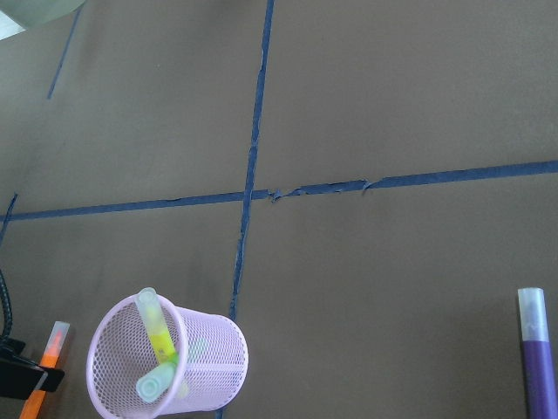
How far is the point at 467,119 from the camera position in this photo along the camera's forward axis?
0.353 meters

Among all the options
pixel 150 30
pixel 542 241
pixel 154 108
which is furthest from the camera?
pixel 150 30

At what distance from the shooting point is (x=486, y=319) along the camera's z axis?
292 mm

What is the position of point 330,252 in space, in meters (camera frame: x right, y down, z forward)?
(0.045, 0.040, 0.361)

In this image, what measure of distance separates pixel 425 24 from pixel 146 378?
0.403m

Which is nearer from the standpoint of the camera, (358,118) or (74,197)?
(358,118)

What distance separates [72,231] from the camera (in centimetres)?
51.6

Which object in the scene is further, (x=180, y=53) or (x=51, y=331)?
(x=180, y=53)

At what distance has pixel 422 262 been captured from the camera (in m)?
0.325

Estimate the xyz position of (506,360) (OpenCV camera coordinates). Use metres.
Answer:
(0.157, 0.106, 0.278)

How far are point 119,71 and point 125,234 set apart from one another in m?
0.274

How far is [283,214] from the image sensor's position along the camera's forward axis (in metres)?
0.395

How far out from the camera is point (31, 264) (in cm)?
52.8

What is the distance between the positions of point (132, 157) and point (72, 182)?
106 mm

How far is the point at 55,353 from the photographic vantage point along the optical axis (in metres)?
0.443

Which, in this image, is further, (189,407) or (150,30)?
(150,30)

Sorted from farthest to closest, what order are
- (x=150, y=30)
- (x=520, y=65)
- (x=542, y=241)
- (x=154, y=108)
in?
(x=150, y=30) > (x=154, y=108) > (x=520, y=65) > (x=542, y=241)

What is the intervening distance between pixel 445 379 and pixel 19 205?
0.595 meters

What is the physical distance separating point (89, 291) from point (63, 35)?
1.657 ft

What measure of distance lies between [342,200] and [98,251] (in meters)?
0.303

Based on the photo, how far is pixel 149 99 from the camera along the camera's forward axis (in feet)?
1.801

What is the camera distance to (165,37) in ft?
1.920

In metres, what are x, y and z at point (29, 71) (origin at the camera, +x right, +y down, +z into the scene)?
(-0.453, -0.247, 0.725)
